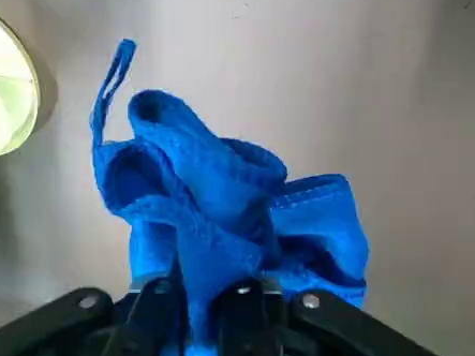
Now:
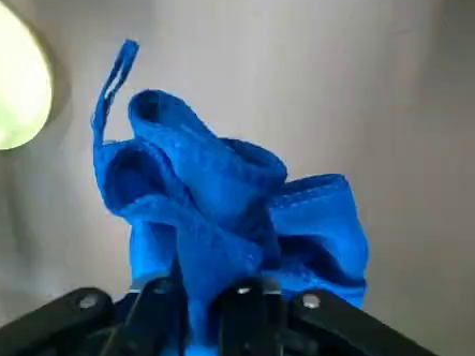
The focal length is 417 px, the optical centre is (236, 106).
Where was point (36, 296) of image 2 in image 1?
[30, 300]
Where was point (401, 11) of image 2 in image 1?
[374, 13]
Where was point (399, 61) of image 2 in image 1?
[374, 61]
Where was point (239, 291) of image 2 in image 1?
on the gripper
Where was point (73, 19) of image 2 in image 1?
[57, 27]
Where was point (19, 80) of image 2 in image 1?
[7, 87]
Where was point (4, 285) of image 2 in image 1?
out of view
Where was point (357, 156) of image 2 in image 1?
[338, 154]
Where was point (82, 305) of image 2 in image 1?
on the gripper
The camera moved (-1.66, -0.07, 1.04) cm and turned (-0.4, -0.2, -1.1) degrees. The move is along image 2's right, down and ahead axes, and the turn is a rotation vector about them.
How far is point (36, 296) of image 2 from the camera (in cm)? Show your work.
Same point in image 1: (30, 300)
Lens distortion: small
Corrected for the turn = (30, 300) rotated by (0.4, 0.2, 1.1) degrees = (29, 292)
Parallax in x = 29 - 36 = -7 px, too small to triangulate
Depth by eye ≈ 60.1 cm
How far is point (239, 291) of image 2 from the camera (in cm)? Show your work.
Same point in image 1: it moves with the camera, so can't triangulate
Depth by eye ≈ 10.7 cm
